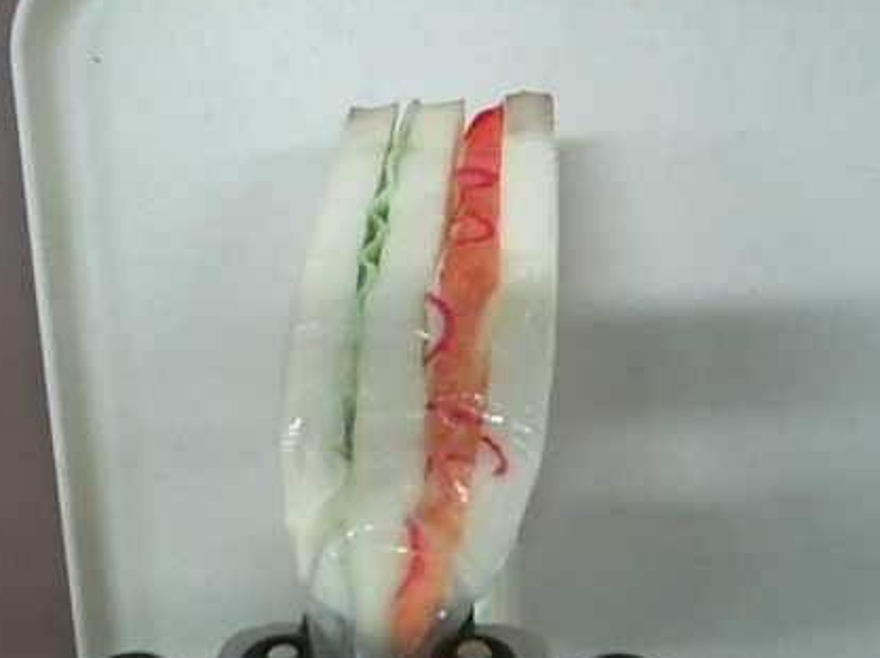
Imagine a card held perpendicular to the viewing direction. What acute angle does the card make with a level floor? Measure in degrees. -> 11
